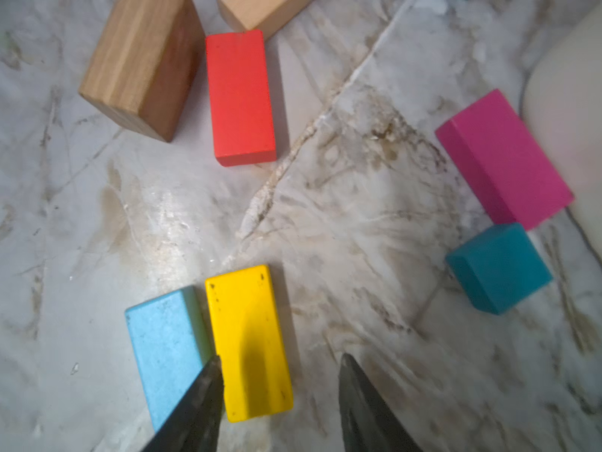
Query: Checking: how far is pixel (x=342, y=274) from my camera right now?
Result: 130 mm
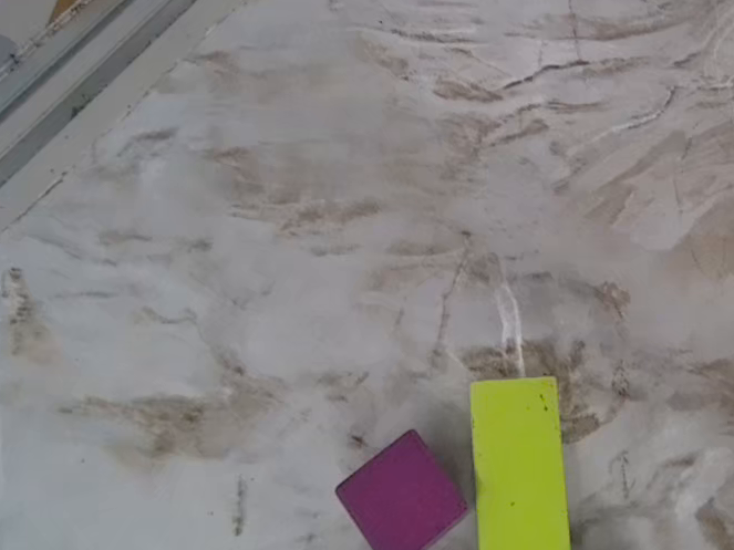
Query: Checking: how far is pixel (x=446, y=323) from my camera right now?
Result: 265 mm
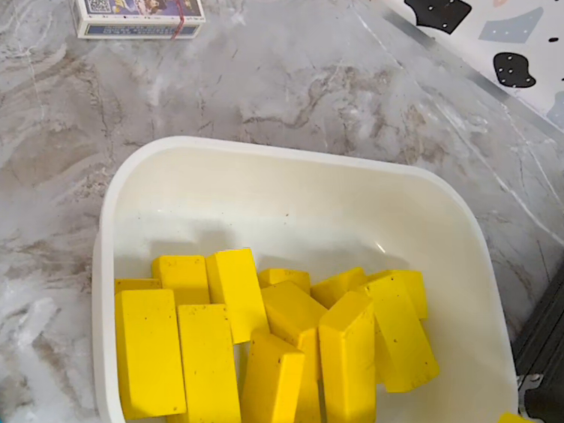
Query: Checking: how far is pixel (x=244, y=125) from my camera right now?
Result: 358 mm
